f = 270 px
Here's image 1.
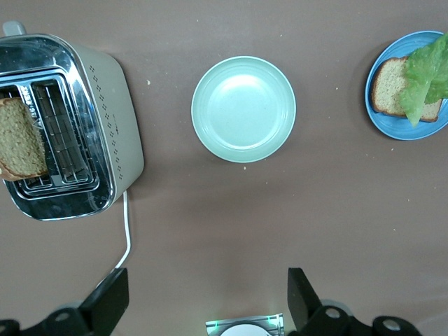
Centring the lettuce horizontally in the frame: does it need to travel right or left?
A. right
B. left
B

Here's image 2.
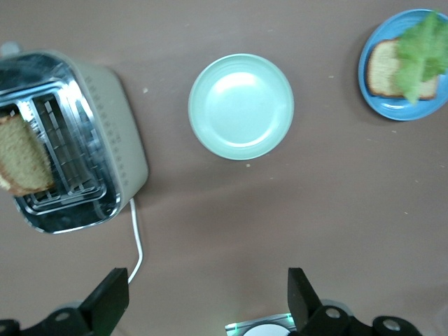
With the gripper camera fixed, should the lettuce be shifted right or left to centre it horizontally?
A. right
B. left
B

